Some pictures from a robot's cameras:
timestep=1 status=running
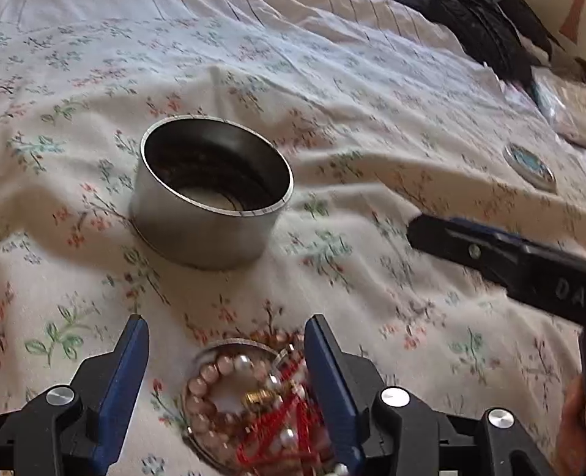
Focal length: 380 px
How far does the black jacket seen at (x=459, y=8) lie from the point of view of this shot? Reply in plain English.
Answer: The z-distance from the camera to the black jacket seen at (x=459, y=8) is 83.3 cm.
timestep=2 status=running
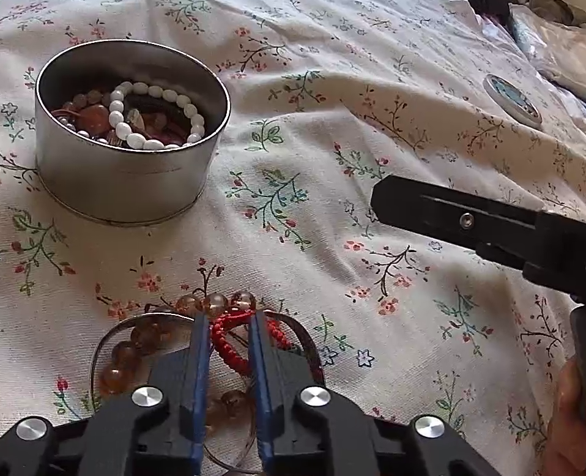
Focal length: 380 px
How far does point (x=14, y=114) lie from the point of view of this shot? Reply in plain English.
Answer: Along the camera's viewing axis, point (x=14, y=114) is 16.2 cm out.
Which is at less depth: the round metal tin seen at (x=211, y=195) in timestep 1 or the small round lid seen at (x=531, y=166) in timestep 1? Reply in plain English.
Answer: Of the round metal tin seen at (x=211, y=195) in timestep 1 and the small round lid seen at (x=531, y=166) in timestep 1, the camera is closer to the round metal tin.
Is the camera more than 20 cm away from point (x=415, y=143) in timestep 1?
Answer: Yes
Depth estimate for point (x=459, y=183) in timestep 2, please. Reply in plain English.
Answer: Point (x=459, y=183) in timestep 2 appears at a camera distance of 28.0 cm.
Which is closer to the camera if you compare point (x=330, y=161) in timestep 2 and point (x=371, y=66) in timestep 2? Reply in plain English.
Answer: Out of point (x=330, y=161) in timestep 2 and point (x=371, y=66) in timestep 2, closest to the camera is point (x=330, y=161) in timestep 2.
